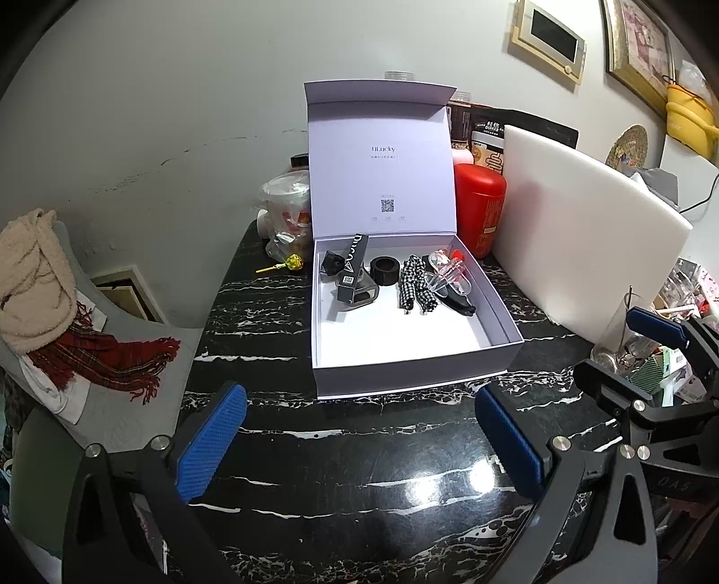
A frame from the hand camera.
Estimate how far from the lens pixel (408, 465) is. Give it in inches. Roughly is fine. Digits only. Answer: 9
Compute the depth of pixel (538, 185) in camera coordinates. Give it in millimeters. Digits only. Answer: 309
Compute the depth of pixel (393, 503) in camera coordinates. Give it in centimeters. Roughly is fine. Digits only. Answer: 20
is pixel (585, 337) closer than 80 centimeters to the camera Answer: Yes
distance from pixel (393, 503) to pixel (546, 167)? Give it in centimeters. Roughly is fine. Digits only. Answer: 44
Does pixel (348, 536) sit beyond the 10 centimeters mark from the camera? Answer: Yes
